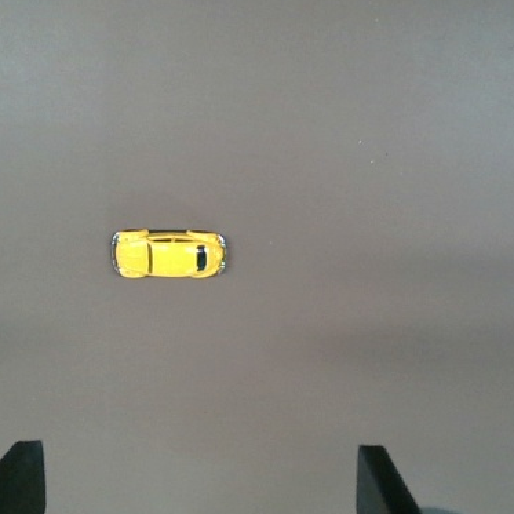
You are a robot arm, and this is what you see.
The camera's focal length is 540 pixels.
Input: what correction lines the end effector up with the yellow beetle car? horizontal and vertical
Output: 78 mm to the left and 28 mm up
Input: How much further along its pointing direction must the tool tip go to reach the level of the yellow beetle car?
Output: About 354 mm
